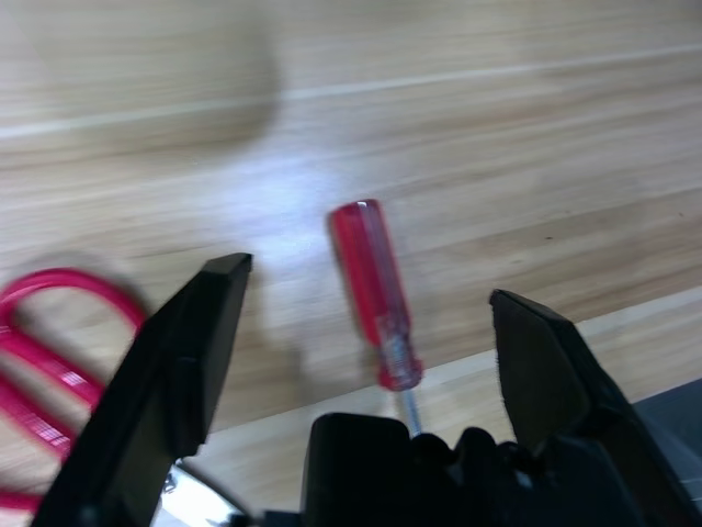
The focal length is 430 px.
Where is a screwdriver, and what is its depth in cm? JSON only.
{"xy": [359, 230], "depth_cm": 18.7}
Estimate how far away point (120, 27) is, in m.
0.183
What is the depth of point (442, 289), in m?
0.205
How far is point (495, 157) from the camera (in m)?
0.211
